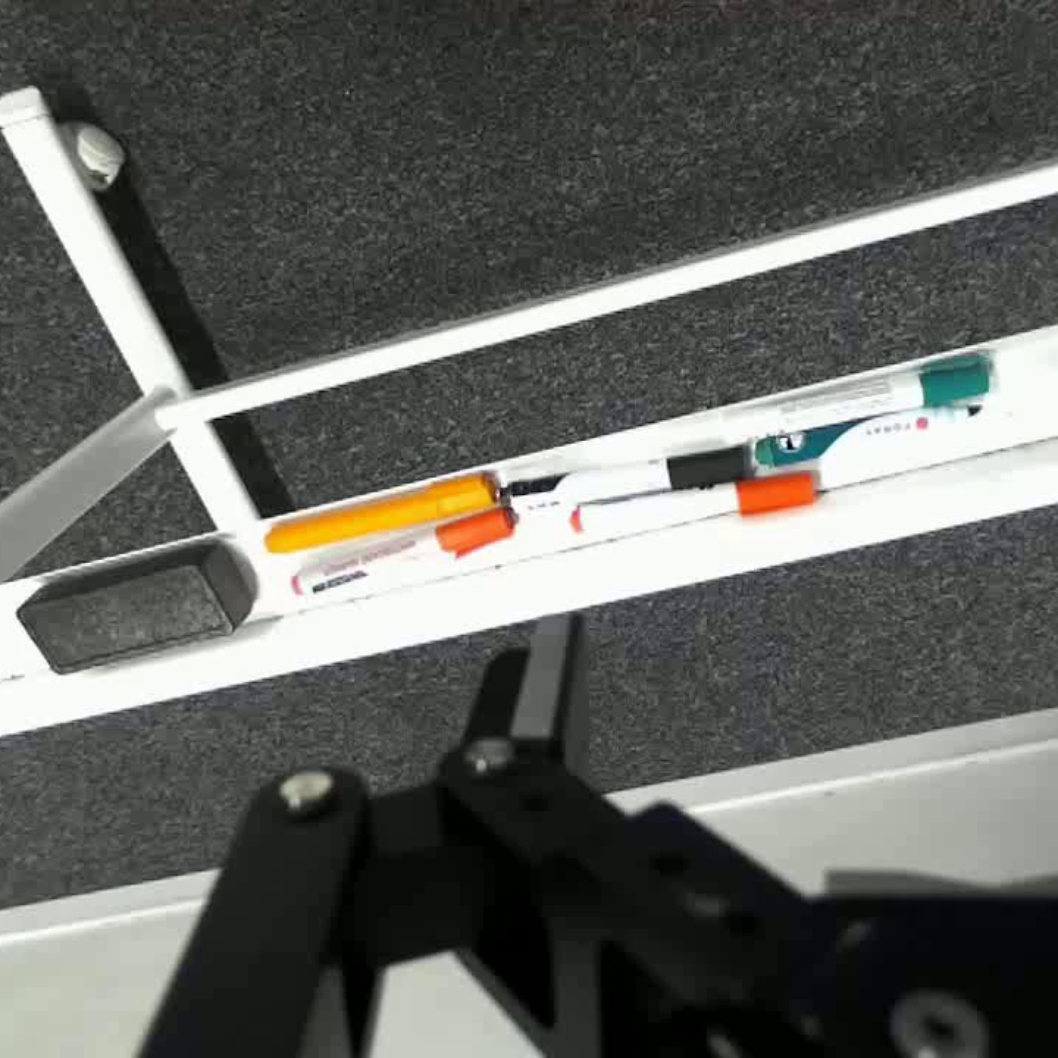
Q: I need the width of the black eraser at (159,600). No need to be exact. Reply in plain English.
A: For the black eraser at (159,600), the width is 6 cm.
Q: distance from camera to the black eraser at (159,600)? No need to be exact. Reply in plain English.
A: The z-distance from the camera to the black eraser at (159,600) is 58 cm.
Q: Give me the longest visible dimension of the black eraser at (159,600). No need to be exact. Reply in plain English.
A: The maximum extent of the black eraser at (159,600) is roughly 13 cm.
